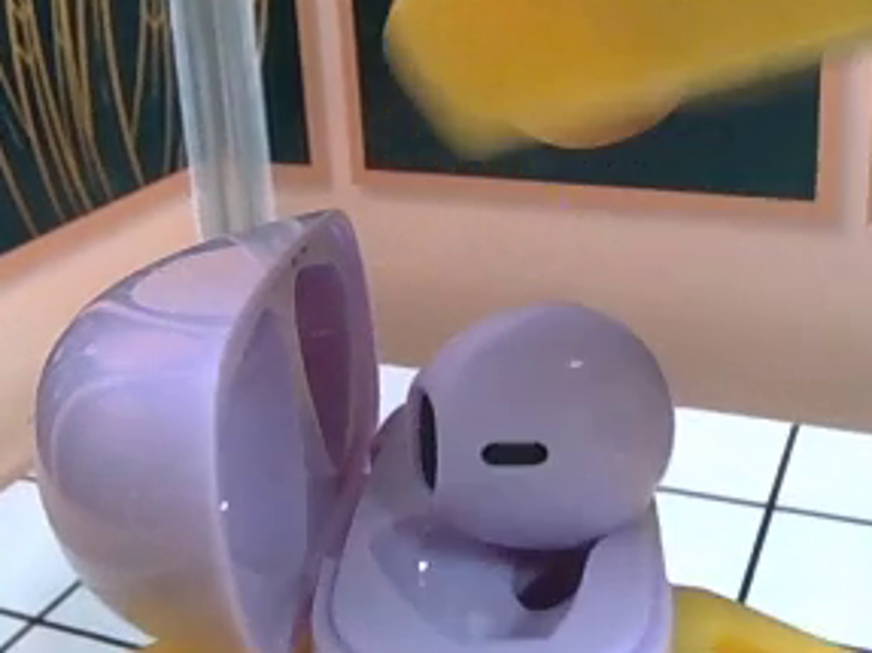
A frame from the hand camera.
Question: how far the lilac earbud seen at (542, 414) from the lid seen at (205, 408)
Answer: 0.8 inches.

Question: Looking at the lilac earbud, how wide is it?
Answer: 0.7 inches.

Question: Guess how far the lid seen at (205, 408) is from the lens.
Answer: 2.7 inches.

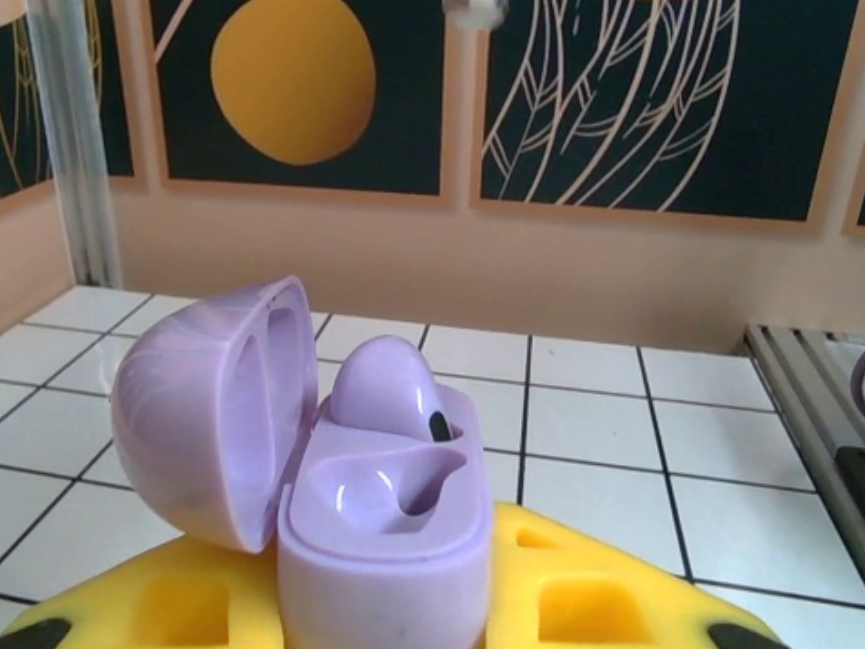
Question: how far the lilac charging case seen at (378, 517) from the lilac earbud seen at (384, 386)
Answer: 0.7 inches.

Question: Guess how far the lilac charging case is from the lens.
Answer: 2.7 inches.

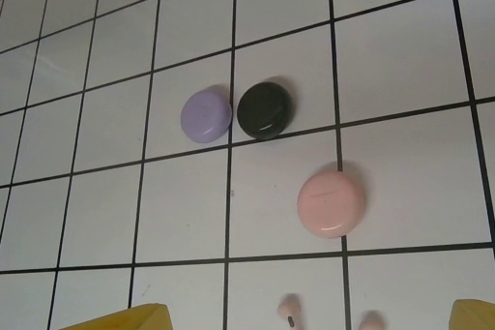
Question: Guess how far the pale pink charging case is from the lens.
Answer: 10.7 inches.

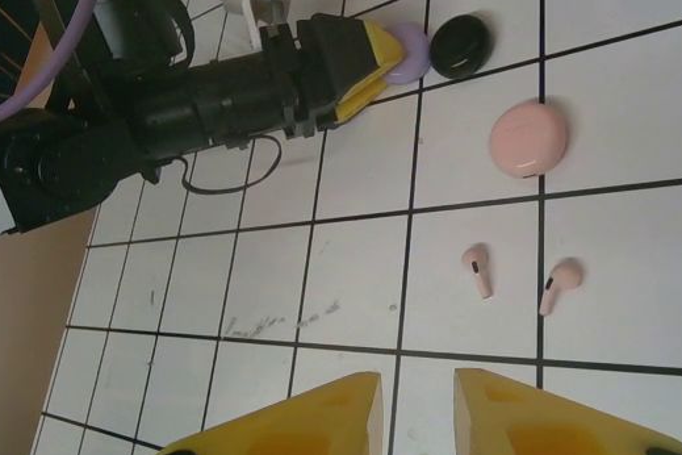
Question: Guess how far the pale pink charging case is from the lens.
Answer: 12.7 inches.

